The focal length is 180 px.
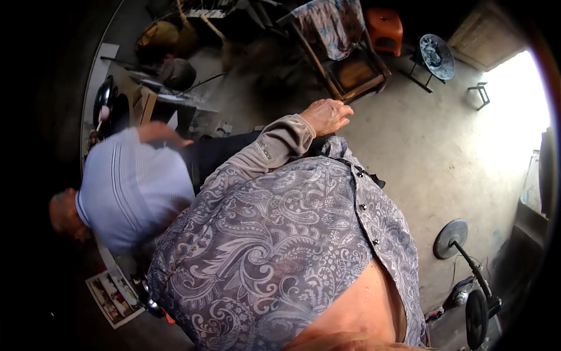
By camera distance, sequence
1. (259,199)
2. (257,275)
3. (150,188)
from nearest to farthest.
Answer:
(257,275) → (259,199) → (150,188)

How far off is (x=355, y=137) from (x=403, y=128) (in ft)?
1.23

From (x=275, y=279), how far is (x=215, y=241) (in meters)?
0.06

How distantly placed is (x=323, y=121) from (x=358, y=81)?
73.6 centimetres

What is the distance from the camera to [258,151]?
13.43 inches

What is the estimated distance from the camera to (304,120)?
33.0 cm

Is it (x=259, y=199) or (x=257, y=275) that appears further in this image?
(x=259, y=199)

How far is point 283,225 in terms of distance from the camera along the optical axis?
0.17 m

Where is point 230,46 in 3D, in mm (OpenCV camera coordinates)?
(-390, -1038, 1184)

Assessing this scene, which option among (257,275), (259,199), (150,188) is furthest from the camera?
(150,188)

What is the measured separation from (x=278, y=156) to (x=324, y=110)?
0.435ft

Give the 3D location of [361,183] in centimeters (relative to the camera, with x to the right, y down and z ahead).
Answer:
(11.0, 1.4, 22.0)

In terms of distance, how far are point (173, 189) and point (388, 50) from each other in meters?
1.54

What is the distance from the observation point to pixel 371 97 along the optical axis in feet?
3.53

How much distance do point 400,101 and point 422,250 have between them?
1186 millimetres

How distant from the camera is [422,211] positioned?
1012mm

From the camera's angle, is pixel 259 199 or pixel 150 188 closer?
pixel 259 199

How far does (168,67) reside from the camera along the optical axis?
1.29m

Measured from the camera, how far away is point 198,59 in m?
1.64

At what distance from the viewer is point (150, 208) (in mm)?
431

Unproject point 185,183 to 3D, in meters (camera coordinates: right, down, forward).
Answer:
(-0.319, 0.040, 0.567)

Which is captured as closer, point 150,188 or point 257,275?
point 257,275

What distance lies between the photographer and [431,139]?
0.92 m
